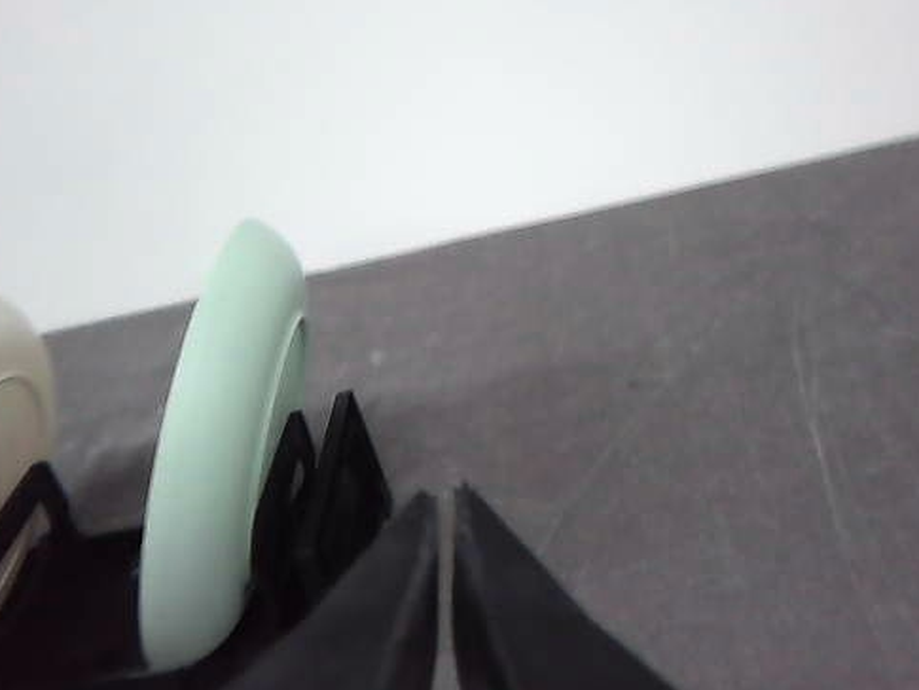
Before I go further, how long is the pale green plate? From one end to the other, the pale green plate is roughly 17.6 cm.
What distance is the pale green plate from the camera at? In camera coordinates, the pale green plate has a depth of 30.9 cm.
